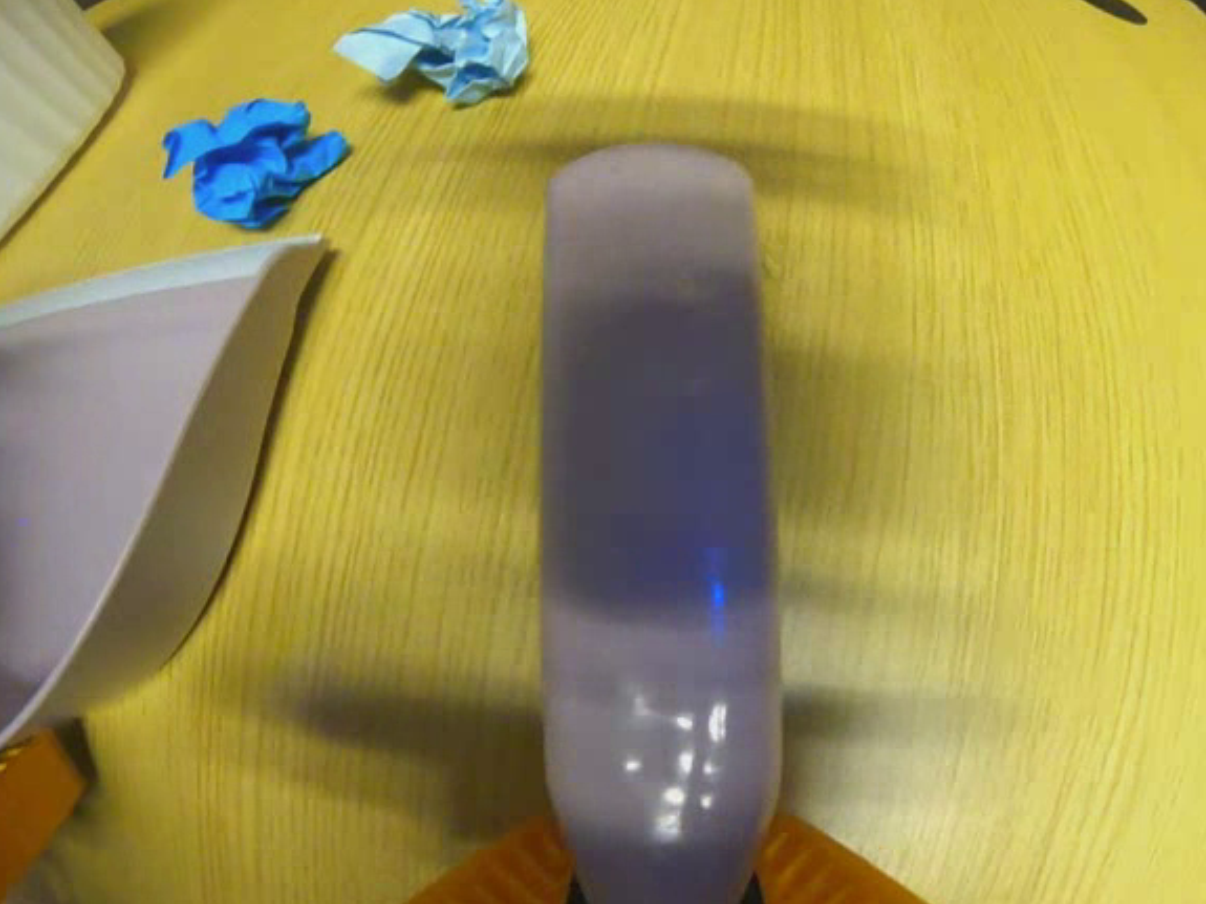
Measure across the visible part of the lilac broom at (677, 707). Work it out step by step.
True span: about 3.5 cm
Edges: (543, 712), (778, 704)
Span in pixels = sqrt((778 - 543)^2 + (712 - 704)^2) = 235 px
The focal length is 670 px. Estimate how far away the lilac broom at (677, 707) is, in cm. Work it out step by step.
Distance = focal length * true span / span in pixels = 670 * 3.5 / 235 = 10.0 cm
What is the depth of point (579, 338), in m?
0.100
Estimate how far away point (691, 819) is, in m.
0.091
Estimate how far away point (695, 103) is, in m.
0.151
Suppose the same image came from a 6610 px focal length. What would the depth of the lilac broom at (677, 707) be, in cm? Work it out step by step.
Distance = focal length * true span / span in pixels = 6610 * 3.5 / 235 = 98.4 cm
